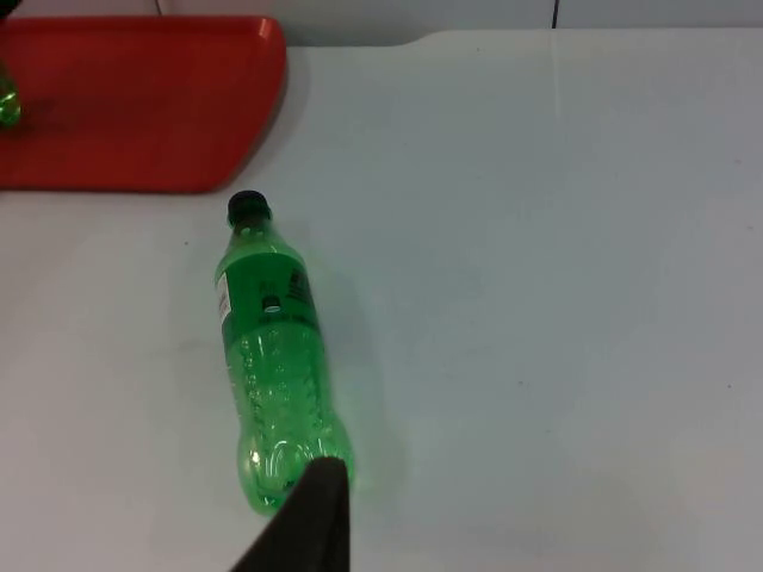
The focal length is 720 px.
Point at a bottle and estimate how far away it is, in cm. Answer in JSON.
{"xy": [292, 428], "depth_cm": 36.9}
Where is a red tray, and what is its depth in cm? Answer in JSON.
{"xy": [155, 104], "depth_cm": 67.5}
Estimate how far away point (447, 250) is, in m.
0.539
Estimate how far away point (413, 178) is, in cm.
59.4
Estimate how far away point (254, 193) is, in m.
0.533
